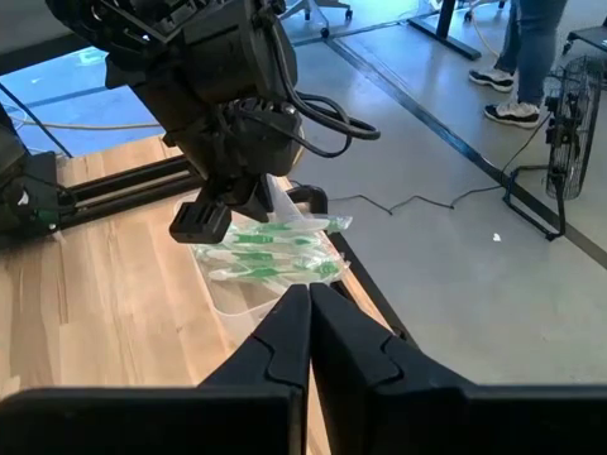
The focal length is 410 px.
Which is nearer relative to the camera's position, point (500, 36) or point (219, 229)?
point (219, 229)

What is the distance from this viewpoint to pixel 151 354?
453 mm

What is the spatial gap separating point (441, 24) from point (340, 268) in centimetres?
312.5

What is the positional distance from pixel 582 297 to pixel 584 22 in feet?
8.137

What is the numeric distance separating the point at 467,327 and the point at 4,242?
1.355m

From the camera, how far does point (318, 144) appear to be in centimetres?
219.1

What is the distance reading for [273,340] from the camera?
7.1 cm

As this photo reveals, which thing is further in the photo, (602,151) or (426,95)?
(426,95)

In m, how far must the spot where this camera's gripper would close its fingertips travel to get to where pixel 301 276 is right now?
0.341

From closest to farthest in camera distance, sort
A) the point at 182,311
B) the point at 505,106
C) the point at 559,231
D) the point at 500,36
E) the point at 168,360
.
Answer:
the point at 168,360 < the point at 182,311 < the point at 559,231 < the point at 505,106 < the point at 500,36

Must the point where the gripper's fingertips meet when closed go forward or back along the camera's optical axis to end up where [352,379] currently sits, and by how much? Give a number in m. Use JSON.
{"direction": "back", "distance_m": 0.044}

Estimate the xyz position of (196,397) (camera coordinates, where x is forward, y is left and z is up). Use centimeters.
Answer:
(3.3, 0.9, -1.4)

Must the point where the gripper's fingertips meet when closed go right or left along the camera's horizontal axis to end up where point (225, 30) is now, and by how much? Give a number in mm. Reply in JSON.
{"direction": "left", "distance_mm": 56}

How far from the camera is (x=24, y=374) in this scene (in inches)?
17.02

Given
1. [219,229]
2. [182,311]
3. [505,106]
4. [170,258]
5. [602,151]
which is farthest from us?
[505,106]

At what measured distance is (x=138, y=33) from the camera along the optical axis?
10.80 inches

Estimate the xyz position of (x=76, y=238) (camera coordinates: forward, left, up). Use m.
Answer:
(0.577, 0.335, -0.016)

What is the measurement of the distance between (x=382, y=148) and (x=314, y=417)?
74.03 inches

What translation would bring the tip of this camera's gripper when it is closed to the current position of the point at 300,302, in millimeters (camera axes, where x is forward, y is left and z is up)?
(-20, 4, 2)

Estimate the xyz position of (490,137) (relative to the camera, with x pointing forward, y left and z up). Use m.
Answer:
(2.184, -0.964, 0.470)

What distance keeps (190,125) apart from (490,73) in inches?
109.97

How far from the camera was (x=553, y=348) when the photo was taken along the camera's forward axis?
4.512 ft

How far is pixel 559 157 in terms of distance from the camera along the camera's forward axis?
158.7cm

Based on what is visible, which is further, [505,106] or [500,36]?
[500,36]

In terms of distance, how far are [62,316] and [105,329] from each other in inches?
2.52

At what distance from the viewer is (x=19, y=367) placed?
0.438 m

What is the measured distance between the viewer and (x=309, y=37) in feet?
10.315
